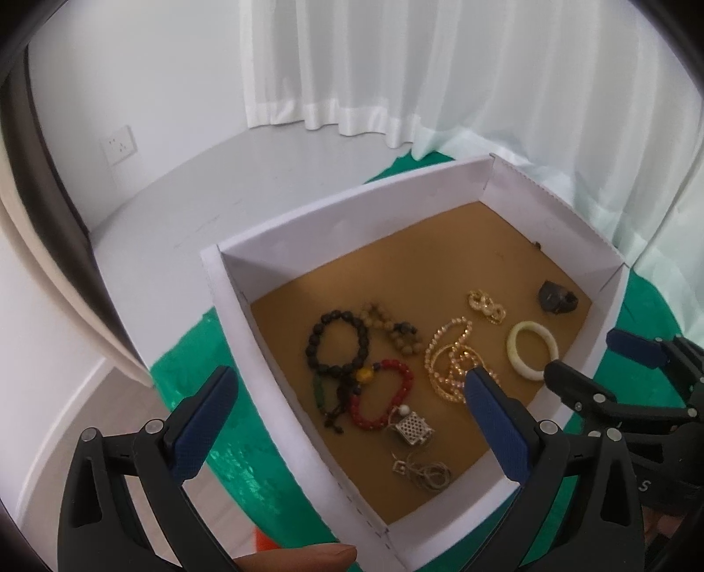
Query: Between the point at (x=130, y=228) and the point at (x=328, y=57), what's the distance? Use cm. Answer in JSON.
Result: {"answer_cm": 66.6}
Query: Between the point at (x=343, y=380) and the point at (x=394, y=209), what's the distance? Use cm. Answer in JSON.
Result: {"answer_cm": 22.9}
Query: Between the point at (x=214, y=388) and the point at (x=569, y=199), what's the distance? Use cm. Answer in JSON.
Result: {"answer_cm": 68.7}
Query: Give the depth of the point at (x=240, y=363) relative to the camera. Use cm. Answer in JSON.
Result: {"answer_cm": 17.2}
Query: From where this photo was taken, how far away is the point at (x=569, y=199)? Use cm. Answer in JSON.
Result: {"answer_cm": 43.2}
Query: The point at (x=130, y=228) is it farther from camera than the point at (x=328, y=57)? Answer in JSON.
Result: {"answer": false}
